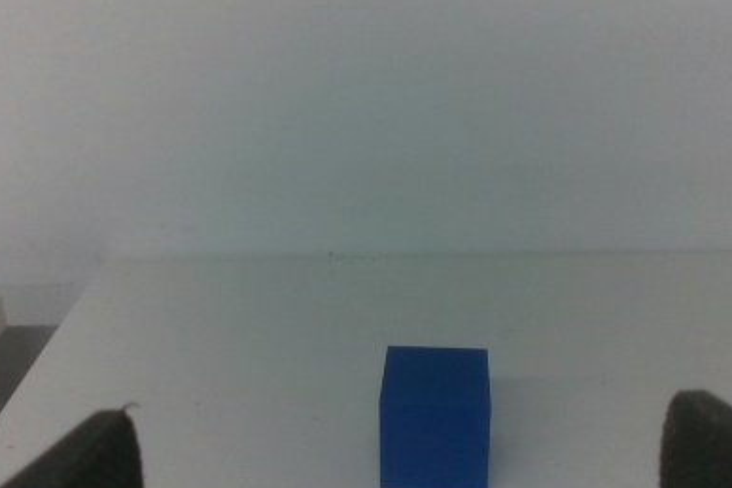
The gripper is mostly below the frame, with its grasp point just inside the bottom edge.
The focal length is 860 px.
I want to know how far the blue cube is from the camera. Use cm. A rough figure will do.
38
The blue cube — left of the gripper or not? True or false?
False.
